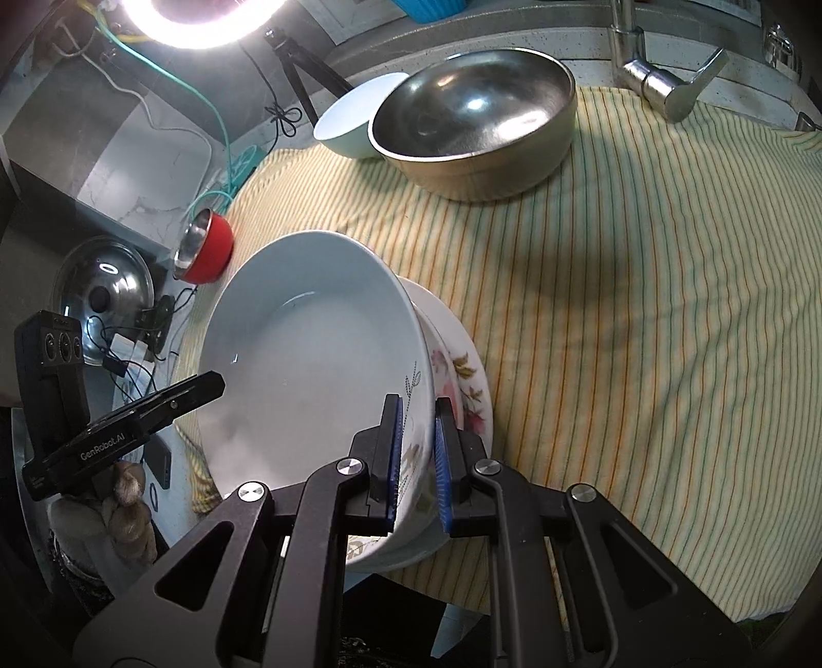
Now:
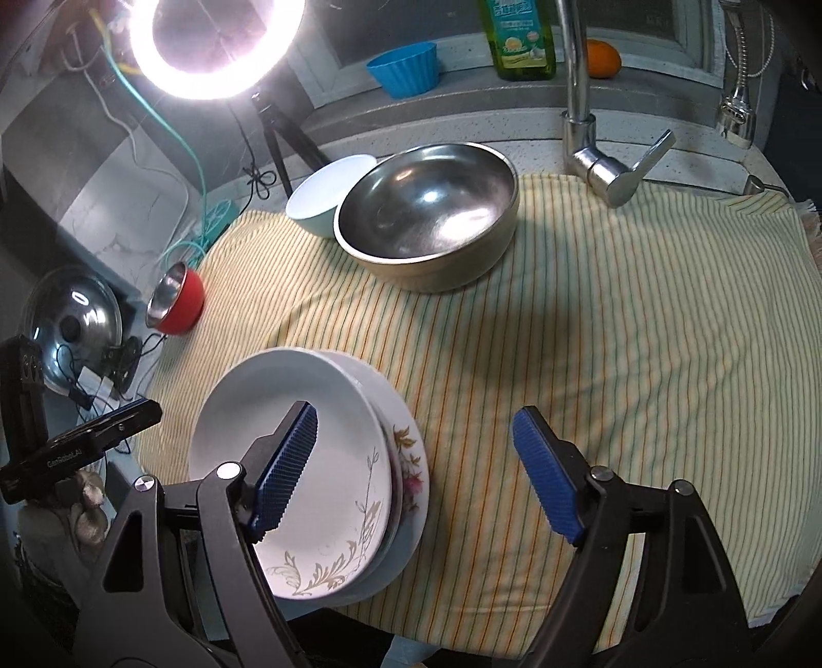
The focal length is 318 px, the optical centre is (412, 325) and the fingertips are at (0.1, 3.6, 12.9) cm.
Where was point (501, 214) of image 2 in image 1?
[558, 113]
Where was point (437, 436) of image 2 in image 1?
[499, 366]
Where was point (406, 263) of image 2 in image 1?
[456, 159]
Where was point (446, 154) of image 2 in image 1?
[489, 58]
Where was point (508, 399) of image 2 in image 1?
[580, 321]
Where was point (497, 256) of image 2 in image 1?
[555, 162]
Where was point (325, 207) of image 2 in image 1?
[358, 123]
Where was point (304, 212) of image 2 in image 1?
[334, 131]
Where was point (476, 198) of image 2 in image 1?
[526, 103]
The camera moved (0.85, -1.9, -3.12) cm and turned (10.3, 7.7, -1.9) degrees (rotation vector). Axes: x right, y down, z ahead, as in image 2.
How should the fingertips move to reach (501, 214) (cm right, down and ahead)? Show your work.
Match in image 1: (558, 113)
Lens distortion: too large to triangulate
Estimated depth ≈ 18.6 cm
Right of the camera ≈ 5.6 cm
Down from the camera ≈ -6.9 cm
From the fingertips = (right, down, depth) − fingertips = (5.6, -6.9, 18.6) − (0.1, 3.6, 12.9) = (5.5, -10.5, 5.7) cm
Would closing now pinch that exact spot? no
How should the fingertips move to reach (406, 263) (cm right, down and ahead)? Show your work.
Match in image 1: (456, 159)
Lens distortion: too large to triangulate
Estimated depth ≈ 19.5 cm
Right of the camera = (x − centre x) × depth ÷ focal length = (406 − 412) × 19.5 ÷ 318 = -0.4 cm
Down from the camera = (y − centre y) × depth ÷ focal length = (263 − 325) × 19.5 ÷ 318 = -3.8 cm
From the fingertips = (right, down, depth) − fingertips = (-0.4, -3.8, 19.5) − (0.1, 3.6, 12.9) = (-0.5, -7.4, 6.6) cm
Would closing now pinch that exact spot? no
